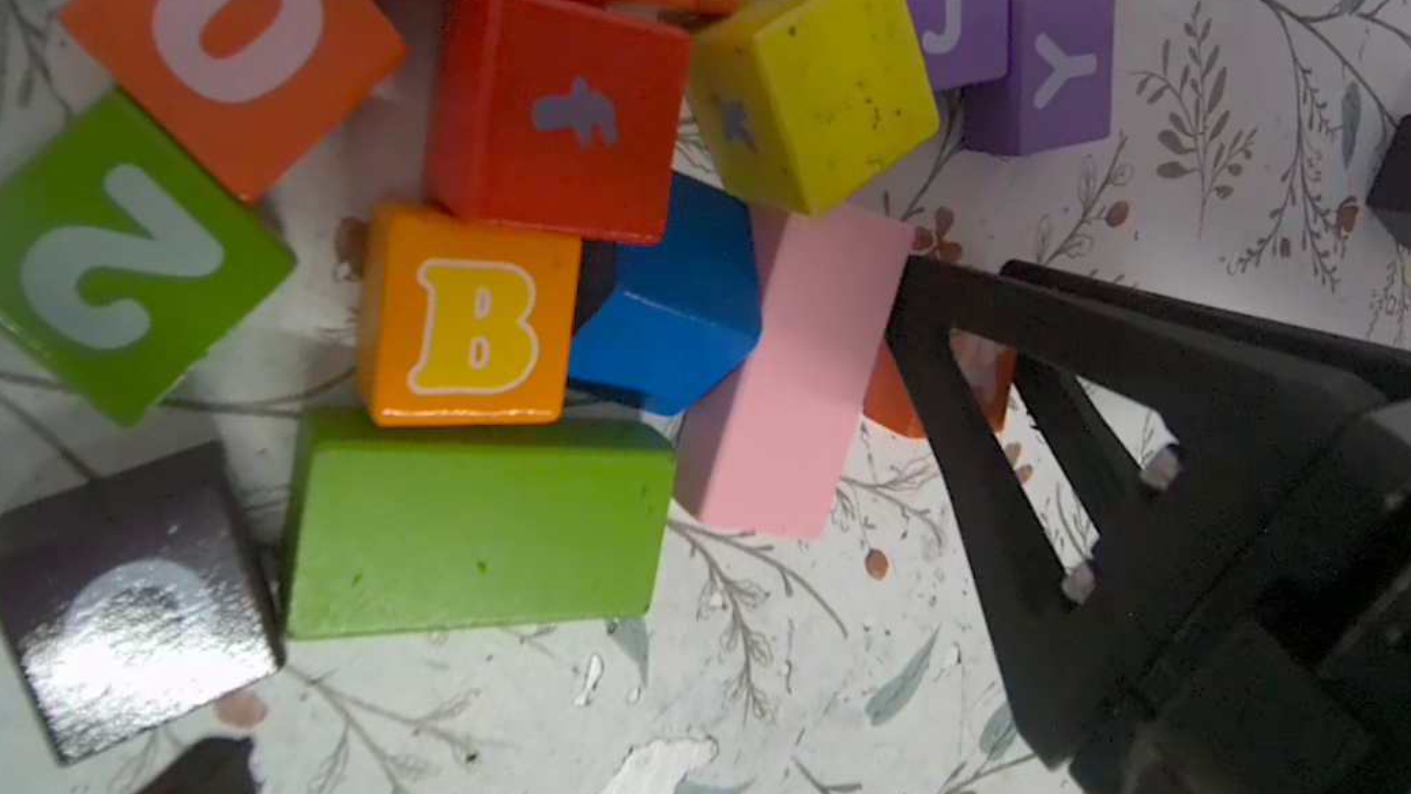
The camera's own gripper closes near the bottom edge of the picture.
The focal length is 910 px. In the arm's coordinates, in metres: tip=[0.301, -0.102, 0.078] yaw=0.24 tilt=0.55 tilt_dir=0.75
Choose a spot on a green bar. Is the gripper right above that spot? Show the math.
Green bar: pixel (473, 542)
Going straight down, the gripper lands at: (538, 529)
Gap right in the picture ≈ -0.010 m
Gap up in the picture ≈ 0.000 m
Picture right, in the arm's axes = (cos(yaw), sin(yaw)) = (cos(0.24), sin(0.24)) = (0.971, 0.238)
Picture up, in the arm's axes = (-sin(yaw), cos(yaw)) = (-0.238, 0.971)
Move = gap right × picture right + gap up × picture up = -0.010 × (0.971, 0.238) + 0.000 × (-0.238, 0.971) = (-0.010, -0.002) m
Goal = tip + move = (0.301, -0.102) + (-0.010, -0.002) = (0.291, -0.104) m
Length of the move = √((-0.010)² + (-0.002)²) = 0.010 m
Lined up (within 0.02 m)? 0.010 < 0.02, so yes
